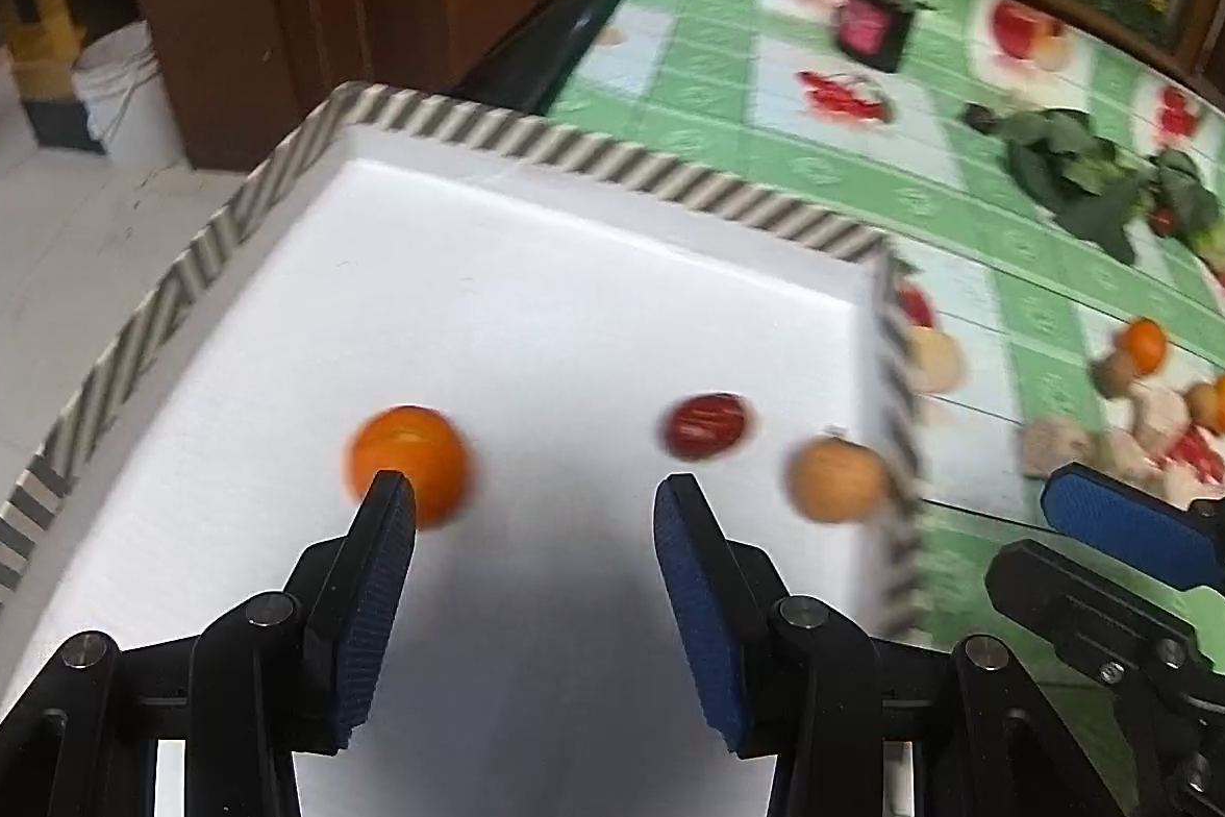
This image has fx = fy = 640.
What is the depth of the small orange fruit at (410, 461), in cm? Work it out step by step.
Real size ≈ 3.1 cm
Endpoints: (356, 436), (468, 488)
Size in the image = √((468 - 356)² + (488 - 436)²) = 123 px
Distance = focal length × real size / size in the image = 640 × 3.1 / 123 = 16.1 cm
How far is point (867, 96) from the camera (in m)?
0.359
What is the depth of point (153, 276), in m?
1.266
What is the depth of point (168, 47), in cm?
122.3
